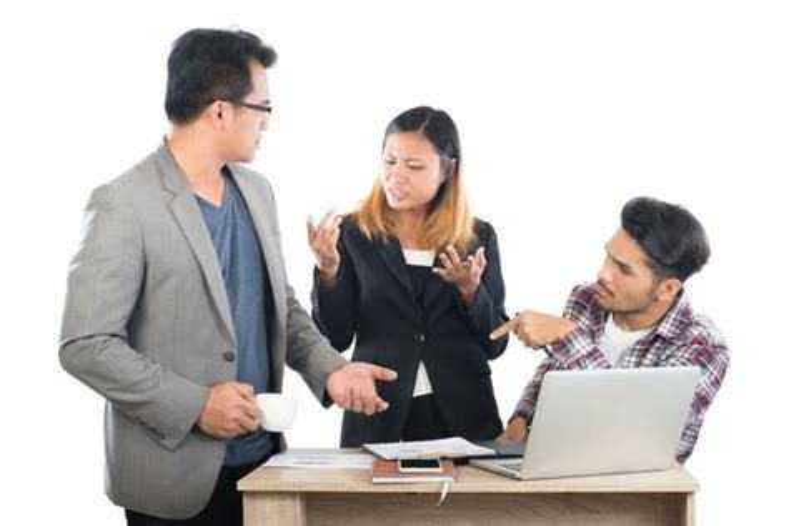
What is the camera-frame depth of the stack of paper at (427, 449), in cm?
273.7
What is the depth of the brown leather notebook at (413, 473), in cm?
248.4
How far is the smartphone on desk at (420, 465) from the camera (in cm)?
255.3
